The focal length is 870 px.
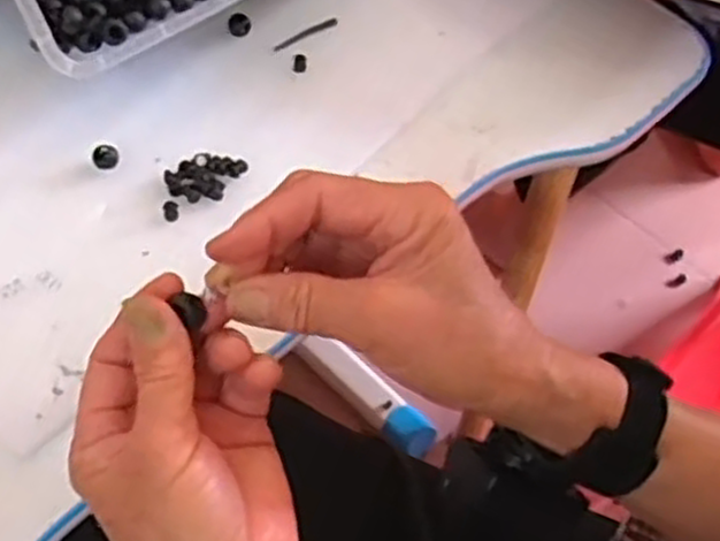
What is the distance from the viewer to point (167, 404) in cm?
31.3

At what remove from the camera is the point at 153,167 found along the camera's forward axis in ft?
1.77

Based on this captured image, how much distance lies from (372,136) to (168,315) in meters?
0.29

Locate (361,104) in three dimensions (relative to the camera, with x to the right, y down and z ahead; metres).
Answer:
(0.000, -0.112, 0.592)

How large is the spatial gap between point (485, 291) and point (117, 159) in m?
0.29

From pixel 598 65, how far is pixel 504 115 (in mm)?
90

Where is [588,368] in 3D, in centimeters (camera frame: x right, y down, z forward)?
(9.0, 3.9, 34.9)

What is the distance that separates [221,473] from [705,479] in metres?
0.20

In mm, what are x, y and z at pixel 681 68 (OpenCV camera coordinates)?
(232, -146, 646)

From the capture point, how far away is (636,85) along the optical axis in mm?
631

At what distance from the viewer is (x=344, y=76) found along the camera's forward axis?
59.9 centimetres

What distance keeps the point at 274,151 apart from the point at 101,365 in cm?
24.8

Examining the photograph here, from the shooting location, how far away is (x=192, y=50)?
0.59 m

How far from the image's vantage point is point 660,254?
136.3cm

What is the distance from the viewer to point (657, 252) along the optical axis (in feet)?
4.46

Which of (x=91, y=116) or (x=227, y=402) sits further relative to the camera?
(x=91, y=116)

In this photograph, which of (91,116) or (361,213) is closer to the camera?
(361,213)

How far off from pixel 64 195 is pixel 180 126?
0.09m

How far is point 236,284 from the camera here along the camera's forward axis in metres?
0.33

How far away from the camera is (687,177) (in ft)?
4.73
